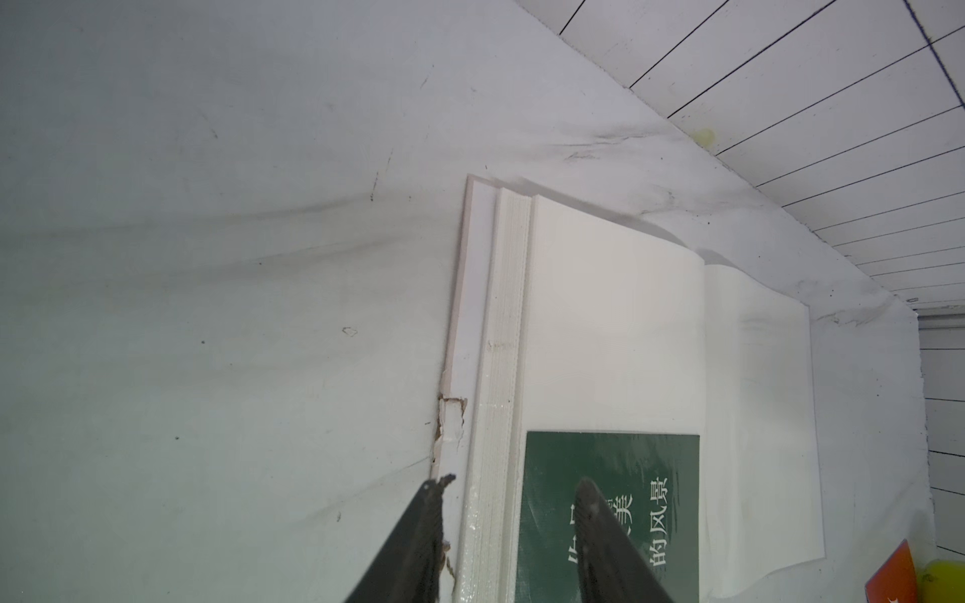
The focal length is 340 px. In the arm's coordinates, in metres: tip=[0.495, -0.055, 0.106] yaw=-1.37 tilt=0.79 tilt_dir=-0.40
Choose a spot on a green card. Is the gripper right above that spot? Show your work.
Green card: at (645, 468)
Going straight down, the gripper lands at: (414, 435)
Error right in the picture ≈ 0.140 m
Error up in the picture ≈ -0.029 m
Picture right, in the arm's axes = (cos(yaw), sin(yaw)) = (cos(-1.37), sin(-1.37)) = (0.199, -0.980)
Picture up, in the arm's axes = (-sin(yaw), cos(yaw)) = (0.980, 0.199)
Move = error right * picture right + error up * picture up = 0.140 * (0.199, -0.980) + (-0.029) * (0.980, 0.199) = (-0.001, -0.143) m
New position = tip + move = (0.495, -0.055) + (-0.001, -0.143) = (0.494, -0.198) m
Length of the move = sqrt((-0.001)^2 + (-0.143)^2) = 0.143 m
Lined up (within 0.02 m)? 0.143 >= 0.02, so no
